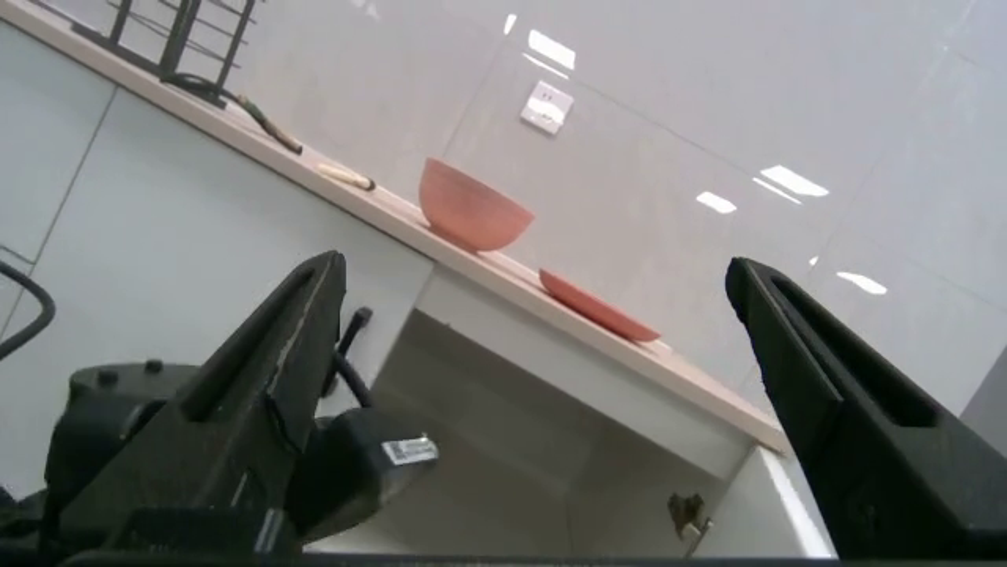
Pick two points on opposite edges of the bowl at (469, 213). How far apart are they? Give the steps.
Real size ≈ 12.7 cm
Endpoints: (421, 187), (515, 239)
Apparent size = √((515 - 421)² + (239 - 187)²) = 107 px
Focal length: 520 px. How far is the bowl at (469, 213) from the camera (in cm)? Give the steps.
Distance = focal length · real size / apparent size = 520 · 12.7 / 107 = 61.7 cm
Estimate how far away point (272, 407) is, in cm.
8.4
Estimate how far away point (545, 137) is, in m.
1.099
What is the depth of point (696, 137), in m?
1.070
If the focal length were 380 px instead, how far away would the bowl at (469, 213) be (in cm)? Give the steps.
Distance = focal length · real size / apparent size = 380 · 12.7 / 107 = 45.1 cm
